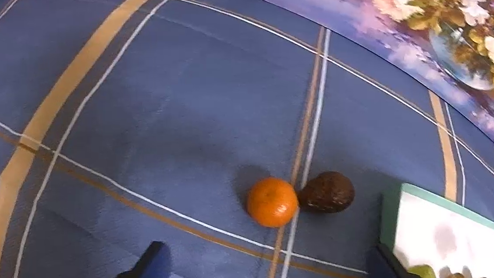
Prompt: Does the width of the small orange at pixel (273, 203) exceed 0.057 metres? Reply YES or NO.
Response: NO

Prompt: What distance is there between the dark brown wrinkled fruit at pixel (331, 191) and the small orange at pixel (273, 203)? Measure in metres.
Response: about 0.049 metres

